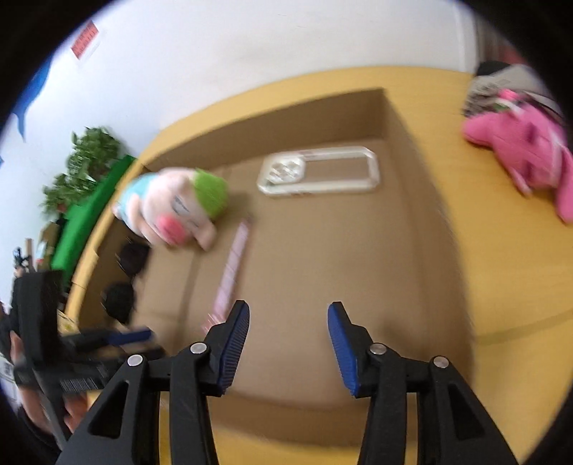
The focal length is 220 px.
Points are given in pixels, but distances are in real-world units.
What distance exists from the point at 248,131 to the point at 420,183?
0.249m

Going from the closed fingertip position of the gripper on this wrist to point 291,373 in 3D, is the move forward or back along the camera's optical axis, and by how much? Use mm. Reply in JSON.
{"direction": "forward", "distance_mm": 40}

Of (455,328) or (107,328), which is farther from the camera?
(107,328)

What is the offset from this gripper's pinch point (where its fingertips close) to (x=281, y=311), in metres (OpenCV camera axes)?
(-0.008, 0.024, 0.073)

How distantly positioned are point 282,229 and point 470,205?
231mm

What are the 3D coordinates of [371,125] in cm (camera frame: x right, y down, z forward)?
(11.8, -17.5, 26.2)

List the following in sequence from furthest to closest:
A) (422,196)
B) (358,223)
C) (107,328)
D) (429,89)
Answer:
(429,89), (107,328), (358,223), (422,196)

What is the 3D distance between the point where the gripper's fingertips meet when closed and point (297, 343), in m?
0.072

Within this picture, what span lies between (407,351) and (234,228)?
9.41 inches

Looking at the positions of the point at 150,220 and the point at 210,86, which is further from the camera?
the point at 210,86

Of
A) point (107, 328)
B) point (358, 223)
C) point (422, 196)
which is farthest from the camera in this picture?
point (107, 328)

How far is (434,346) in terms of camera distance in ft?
0.412

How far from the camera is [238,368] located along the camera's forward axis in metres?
0.184

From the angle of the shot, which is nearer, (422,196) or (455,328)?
(455,328)

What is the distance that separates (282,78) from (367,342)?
829 mm

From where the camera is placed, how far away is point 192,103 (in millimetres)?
707

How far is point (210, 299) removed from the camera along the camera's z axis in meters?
0.234

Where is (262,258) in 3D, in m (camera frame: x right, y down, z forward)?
(-0.028, 0.012, 0.239)

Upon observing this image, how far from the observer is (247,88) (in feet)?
2.146

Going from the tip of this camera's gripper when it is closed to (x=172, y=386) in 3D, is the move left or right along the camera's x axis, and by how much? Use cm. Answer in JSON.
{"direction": "left", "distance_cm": 3.8}

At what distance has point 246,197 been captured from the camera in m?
0.300

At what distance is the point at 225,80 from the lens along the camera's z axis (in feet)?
2.032

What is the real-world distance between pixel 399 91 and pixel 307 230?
436 mm

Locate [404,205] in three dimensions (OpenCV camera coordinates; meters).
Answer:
(0.127, -0.047, 0.214)

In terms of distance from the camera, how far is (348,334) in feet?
0.278

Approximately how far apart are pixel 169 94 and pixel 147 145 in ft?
1.202

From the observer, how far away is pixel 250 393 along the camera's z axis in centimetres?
16.9
